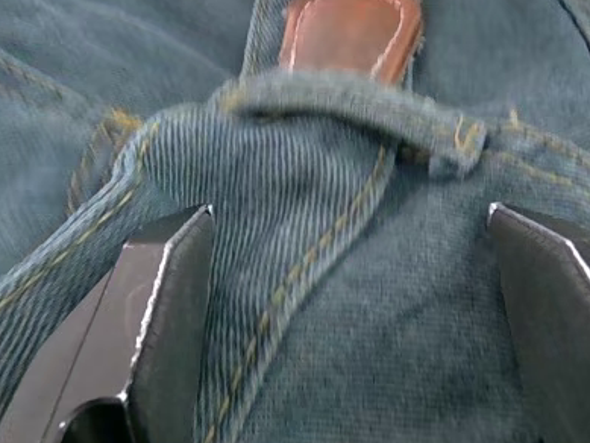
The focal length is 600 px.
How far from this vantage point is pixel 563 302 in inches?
2.96

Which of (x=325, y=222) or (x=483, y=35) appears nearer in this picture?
(x=325, y=222)

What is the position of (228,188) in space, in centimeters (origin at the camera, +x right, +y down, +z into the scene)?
(-1.2, -0.6, 10.8)

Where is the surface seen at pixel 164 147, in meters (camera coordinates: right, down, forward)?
(-0.023, -0.013, 0.106)

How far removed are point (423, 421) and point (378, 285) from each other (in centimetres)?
2.2

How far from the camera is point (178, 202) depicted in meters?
0.105

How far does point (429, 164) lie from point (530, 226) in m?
0.026

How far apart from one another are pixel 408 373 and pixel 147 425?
44 millimetres

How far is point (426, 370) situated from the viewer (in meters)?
0.095

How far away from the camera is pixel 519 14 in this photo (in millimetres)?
144

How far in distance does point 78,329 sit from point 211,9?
4.11 inches

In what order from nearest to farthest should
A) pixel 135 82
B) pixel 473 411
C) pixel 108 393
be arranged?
1. pixel 108 393
2. pixel 473 411
3. pixel 135 82

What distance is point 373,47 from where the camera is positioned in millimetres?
122

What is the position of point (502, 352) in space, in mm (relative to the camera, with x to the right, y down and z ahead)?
(34, 21, 99)

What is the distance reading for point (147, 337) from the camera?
0.222ft

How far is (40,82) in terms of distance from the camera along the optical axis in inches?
4.80

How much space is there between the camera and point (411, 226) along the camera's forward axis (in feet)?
0.350

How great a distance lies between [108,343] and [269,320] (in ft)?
0.111

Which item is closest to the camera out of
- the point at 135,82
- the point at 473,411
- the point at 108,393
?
the point at 108,393

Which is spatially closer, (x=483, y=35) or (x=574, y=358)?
(x=574, y=358)

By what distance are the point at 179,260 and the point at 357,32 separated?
6.8cm

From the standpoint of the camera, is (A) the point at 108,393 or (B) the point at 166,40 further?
(B) the point at 166,40

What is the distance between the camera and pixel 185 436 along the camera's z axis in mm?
81
